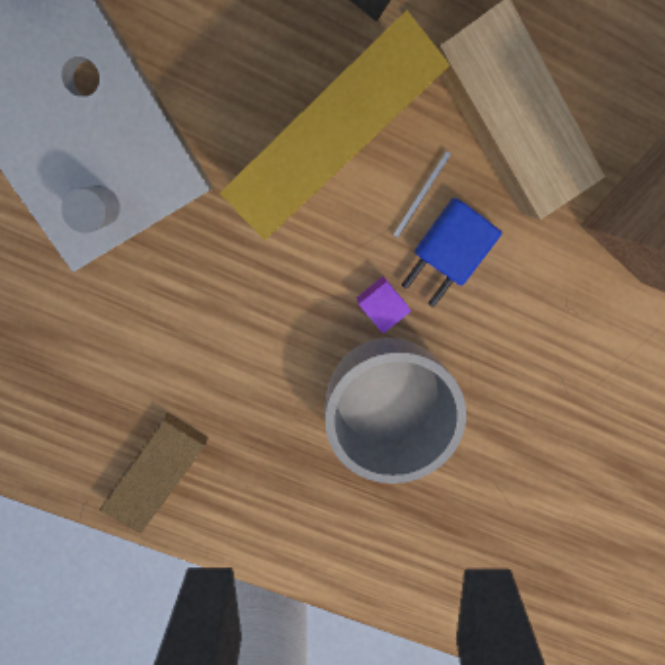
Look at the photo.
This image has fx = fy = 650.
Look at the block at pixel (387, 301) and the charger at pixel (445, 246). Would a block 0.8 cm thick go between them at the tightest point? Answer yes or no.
no

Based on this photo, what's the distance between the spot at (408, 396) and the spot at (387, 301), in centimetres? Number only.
6.6

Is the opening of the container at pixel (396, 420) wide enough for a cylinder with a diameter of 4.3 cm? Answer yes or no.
yes

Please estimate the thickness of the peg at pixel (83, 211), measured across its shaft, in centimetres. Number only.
2.1

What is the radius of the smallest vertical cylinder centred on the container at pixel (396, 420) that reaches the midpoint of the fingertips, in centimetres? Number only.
6.7

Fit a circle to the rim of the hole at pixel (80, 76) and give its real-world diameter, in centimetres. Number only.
1.8

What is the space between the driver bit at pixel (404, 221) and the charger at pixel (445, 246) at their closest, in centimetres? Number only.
1.1

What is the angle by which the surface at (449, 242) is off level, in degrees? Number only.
1

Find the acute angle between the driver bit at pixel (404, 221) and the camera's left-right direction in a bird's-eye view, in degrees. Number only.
58

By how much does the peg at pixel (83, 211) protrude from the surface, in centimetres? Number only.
2.7

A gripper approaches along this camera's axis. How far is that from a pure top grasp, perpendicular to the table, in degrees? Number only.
16

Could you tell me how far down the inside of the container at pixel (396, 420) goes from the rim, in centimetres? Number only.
3.8

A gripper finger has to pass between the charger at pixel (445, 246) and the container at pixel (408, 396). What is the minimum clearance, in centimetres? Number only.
2.3

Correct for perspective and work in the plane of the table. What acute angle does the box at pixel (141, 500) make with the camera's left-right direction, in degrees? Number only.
54

